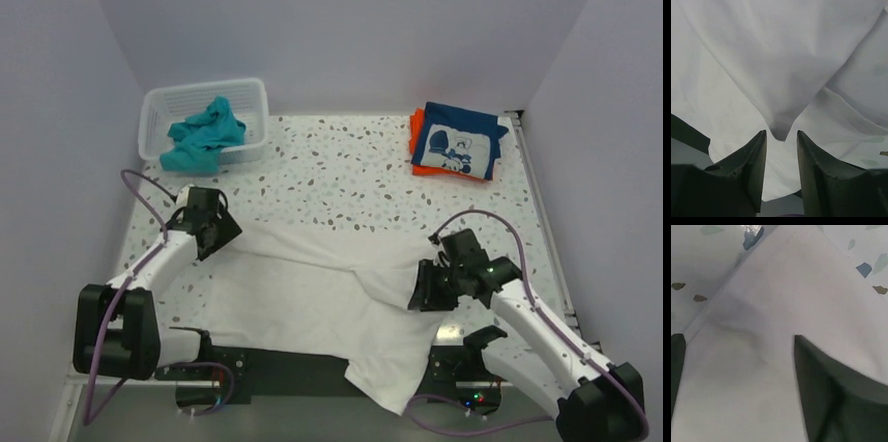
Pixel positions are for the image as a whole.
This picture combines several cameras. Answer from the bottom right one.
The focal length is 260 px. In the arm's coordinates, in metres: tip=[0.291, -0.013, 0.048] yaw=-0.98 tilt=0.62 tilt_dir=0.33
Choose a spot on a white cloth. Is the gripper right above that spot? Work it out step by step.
White cloth: at (802, 288)
Where the gripper would land: (730, 318)
Offset right in the picture ≈ 0.053 m
Offset up in the picture ≈ 0.020 m
Picture right, in the arm's axes = (cos(yaw), sin(yaw)) = (cos(-0.98), sin(-0.98)) = (0.557, -0.830)
Picture up, in the arm's axes = (-sin(yaw), cos(yaw)) = (0.830, 0.557)
Move = offset right × picture right + offset up × picture up = 0.053 × (0.557, -0.830) + 0.020 × (0.830, 0.557) = (0.046, -0.033) m
Target = tip + move = (0.291, -0.013) + (0.046, -0.033) = (0.337, -0.046) m
Distance to move = √(0.046² + (-0.033)²) = 0.057 m
Lined up (within 0.02 m)? 0.057 ≥ 0.02, so no
